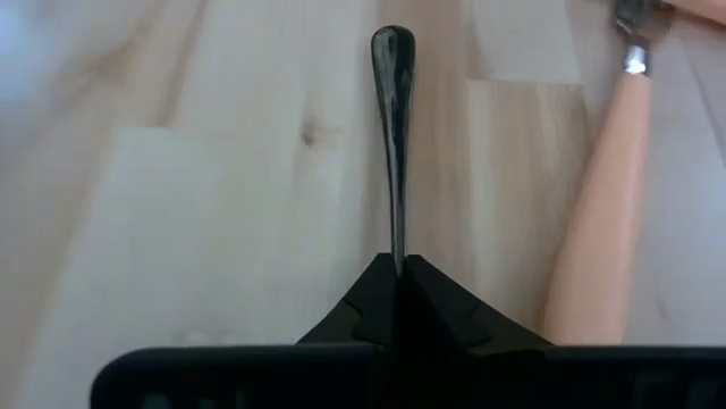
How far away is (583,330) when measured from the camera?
0.093 metres

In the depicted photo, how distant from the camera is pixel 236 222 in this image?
0.385 ft

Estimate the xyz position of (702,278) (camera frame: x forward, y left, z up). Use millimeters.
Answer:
(107, -99, -21)

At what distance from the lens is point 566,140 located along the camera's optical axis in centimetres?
12.6

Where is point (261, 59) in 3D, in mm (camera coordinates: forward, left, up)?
(143, 41, 58)

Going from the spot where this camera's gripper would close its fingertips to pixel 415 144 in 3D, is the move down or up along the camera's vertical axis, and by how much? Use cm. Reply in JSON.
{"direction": "up", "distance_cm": 4.1}

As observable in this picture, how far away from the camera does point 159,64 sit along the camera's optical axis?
0.144 m

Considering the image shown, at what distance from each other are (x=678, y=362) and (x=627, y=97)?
4.75 inches

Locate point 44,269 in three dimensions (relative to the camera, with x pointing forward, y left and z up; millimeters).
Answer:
(113, 100, -19)

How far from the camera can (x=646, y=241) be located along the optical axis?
0.111 metres

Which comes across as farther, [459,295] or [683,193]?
[683,193]

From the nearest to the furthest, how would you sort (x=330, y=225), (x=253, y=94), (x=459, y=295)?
1. (x=459, y=295)
2. (x=330, y=225)
3. (x=253, y=94)

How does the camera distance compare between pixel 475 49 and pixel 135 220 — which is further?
pixel 475 49

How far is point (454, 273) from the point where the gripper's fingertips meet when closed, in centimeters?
1.6

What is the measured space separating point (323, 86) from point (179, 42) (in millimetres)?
65

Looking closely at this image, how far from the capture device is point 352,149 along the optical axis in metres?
0.127

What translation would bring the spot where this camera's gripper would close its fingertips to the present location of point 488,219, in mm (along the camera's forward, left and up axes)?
(6, -28, 15)

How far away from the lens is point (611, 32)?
0.144m

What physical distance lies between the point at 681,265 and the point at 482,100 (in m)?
0.080

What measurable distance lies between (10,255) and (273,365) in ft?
0.429

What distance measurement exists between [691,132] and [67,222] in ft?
0.697

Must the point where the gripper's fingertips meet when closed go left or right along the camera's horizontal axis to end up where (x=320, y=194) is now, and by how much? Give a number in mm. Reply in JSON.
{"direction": "left", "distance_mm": 25}

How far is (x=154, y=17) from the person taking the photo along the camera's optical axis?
0.503ft

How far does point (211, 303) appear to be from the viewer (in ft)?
0.354

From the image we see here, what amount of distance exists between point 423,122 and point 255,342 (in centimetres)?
9.0

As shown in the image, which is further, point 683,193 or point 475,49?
point 475,49

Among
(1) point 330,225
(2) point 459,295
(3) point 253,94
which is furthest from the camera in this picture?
(3) point 253,94
